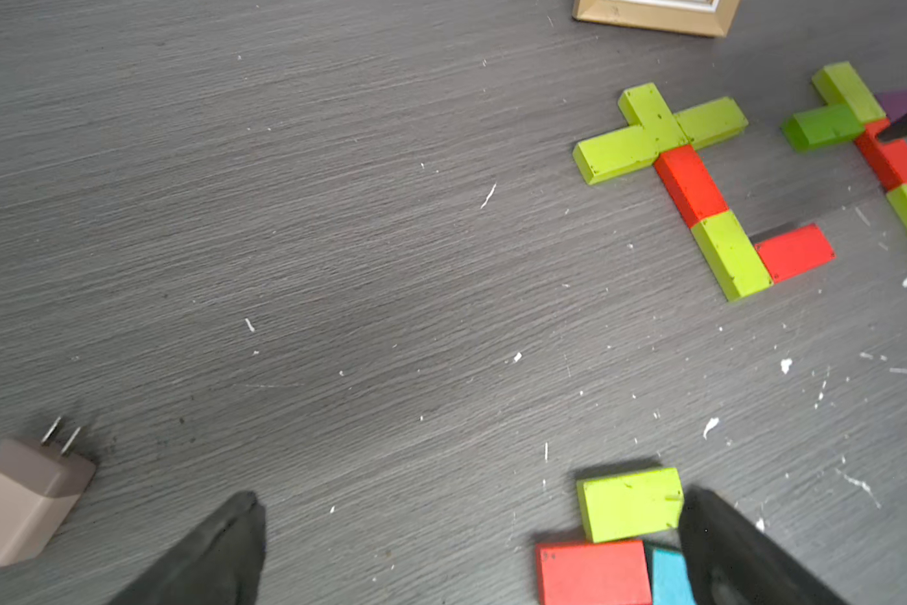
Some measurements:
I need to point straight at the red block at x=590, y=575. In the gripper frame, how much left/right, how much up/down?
It's 6.9 cm to the right and 15.8 cm down.
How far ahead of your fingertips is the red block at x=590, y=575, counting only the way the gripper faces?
Something like 8.1 cm.
